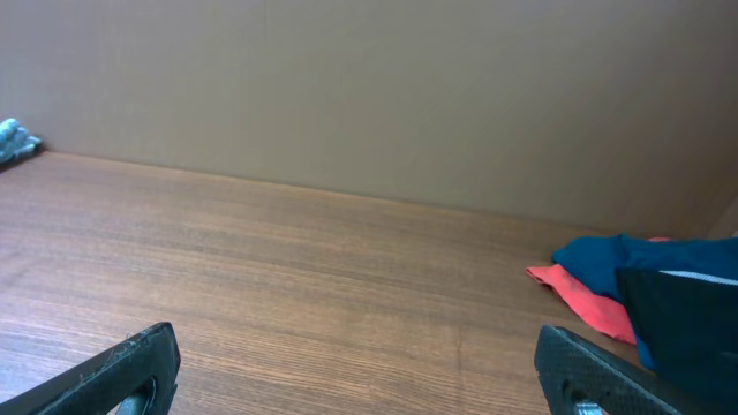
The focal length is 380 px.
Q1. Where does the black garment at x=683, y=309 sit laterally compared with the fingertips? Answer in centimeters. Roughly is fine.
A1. 30 cm to the right

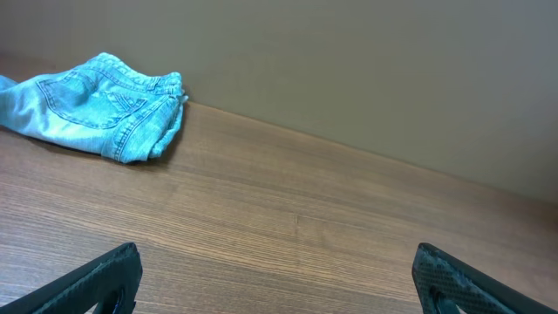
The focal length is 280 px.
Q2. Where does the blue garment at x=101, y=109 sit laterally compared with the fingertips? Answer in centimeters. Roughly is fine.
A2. 27 cm to the left

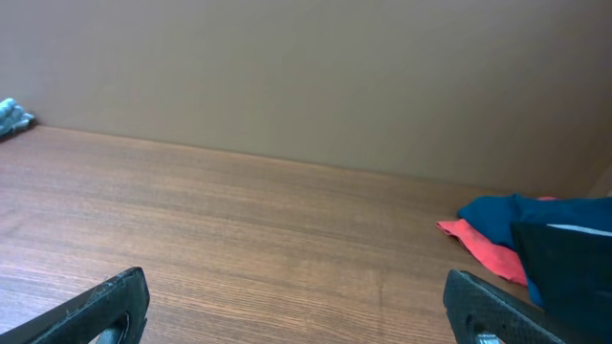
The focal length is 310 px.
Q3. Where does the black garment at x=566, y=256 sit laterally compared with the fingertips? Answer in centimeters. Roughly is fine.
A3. 30 cm to the right

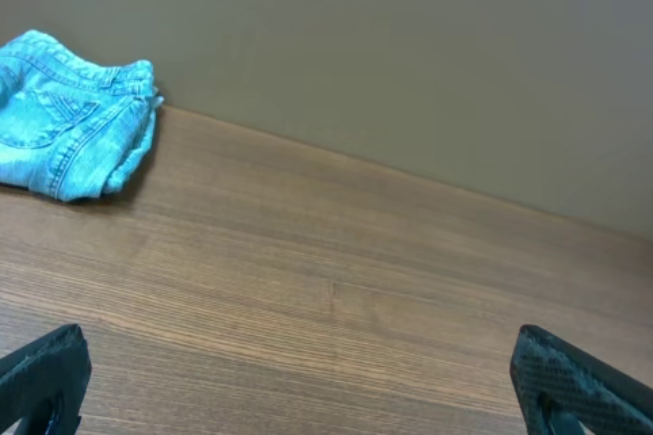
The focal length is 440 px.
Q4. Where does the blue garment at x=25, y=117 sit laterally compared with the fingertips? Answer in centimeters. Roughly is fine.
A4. 27 cm to the left

